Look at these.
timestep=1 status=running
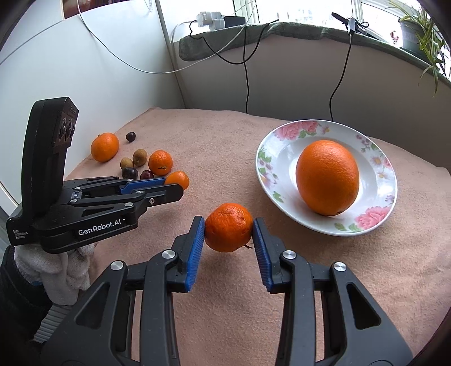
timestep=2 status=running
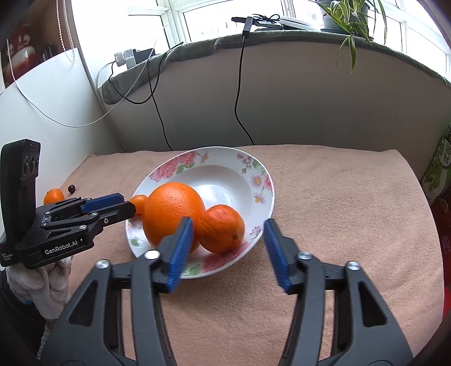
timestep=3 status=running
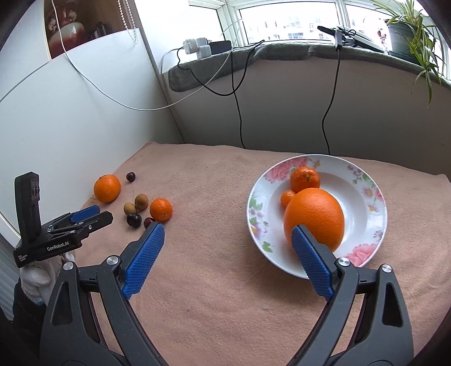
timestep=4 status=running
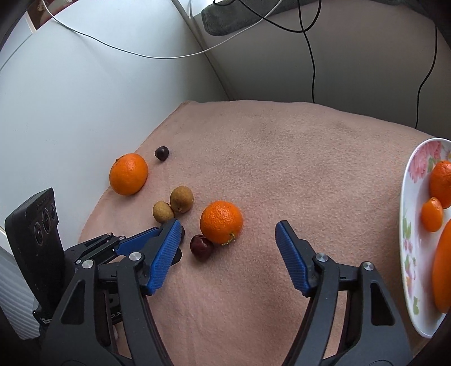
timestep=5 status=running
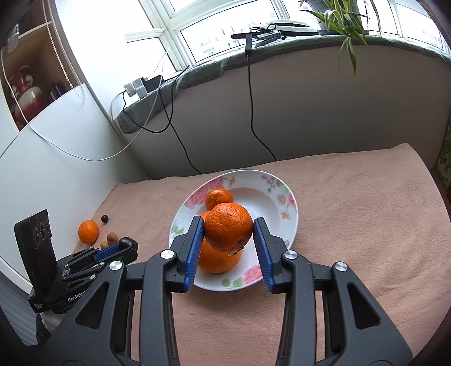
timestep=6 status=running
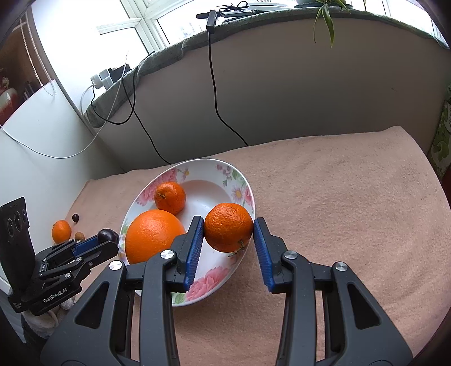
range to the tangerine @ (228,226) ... 4 inches
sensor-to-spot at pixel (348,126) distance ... 13 inches
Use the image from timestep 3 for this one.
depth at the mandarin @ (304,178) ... 8 inches
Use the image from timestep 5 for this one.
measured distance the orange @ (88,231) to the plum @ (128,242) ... 12 inches
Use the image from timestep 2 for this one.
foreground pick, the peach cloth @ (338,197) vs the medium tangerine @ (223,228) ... the medium tangerine
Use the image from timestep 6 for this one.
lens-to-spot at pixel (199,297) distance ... 4 inches
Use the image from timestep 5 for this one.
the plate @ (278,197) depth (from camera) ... 9 inches
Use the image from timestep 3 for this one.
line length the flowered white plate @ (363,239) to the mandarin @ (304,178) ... 4 inches
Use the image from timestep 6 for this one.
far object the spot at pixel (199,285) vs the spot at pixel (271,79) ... the spot at pixel (271,79)
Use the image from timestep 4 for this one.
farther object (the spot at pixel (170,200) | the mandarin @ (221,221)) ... the spot at pixel (170,200)
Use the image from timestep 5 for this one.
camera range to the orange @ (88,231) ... 13 inches
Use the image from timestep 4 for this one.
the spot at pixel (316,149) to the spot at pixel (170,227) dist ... 6 inches
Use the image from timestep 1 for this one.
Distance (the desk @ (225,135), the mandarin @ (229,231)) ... 8 inches
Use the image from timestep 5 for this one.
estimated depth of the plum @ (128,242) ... 7 inches
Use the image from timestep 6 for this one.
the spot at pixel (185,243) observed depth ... 3 inches
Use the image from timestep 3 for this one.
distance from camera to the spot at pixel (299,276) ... 5 inches
